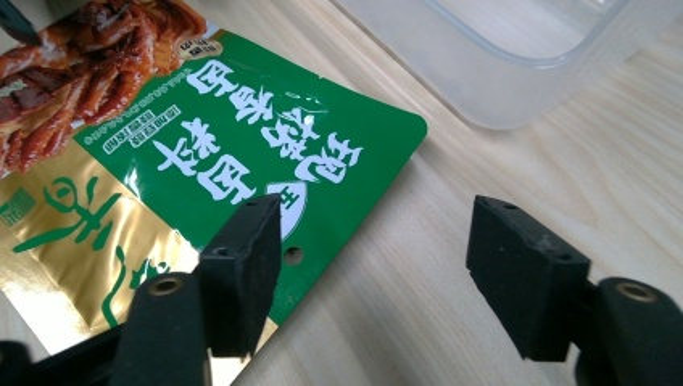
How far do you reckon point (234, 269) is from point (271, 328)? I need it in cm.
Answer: 7 centimeters
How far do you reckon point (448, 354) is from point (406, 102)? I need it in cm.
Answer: 12 centimeters
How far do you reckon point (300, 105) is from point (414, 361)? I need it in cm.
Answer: 12 centimeters
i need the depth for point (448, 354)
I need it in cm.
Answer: 13 centimeters
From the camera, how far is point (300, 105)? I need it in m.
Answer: 0.17 meters
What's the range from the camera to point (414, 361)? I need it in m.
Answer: 0.13 meters
